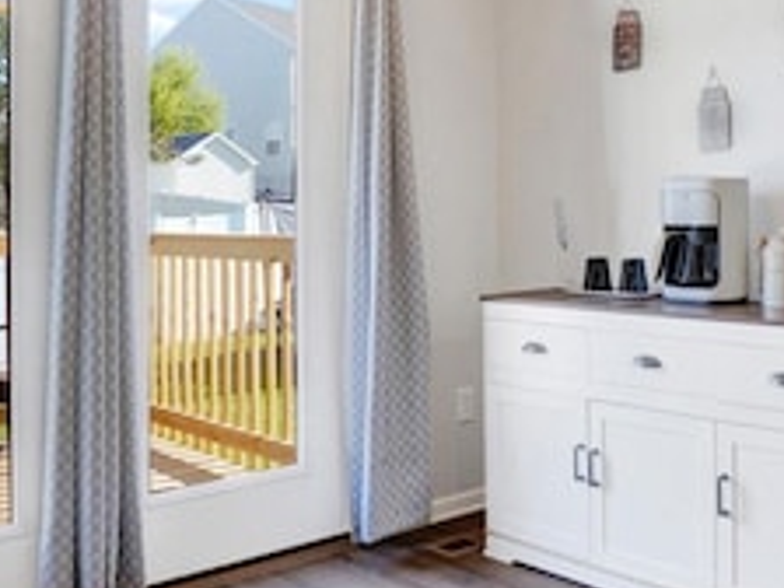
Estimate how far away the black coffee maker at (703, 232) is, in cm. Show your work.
Endpoints: (703, 176), (703, 303)
Actual size ≈ 38.4 cm
Size in pixels = 303 - 176 = 127 px
Focal length ≈ 1050 px
Depth = focal length · actual size / size in pixels = 1050 · 38.4 / 127 = 317.5 cm
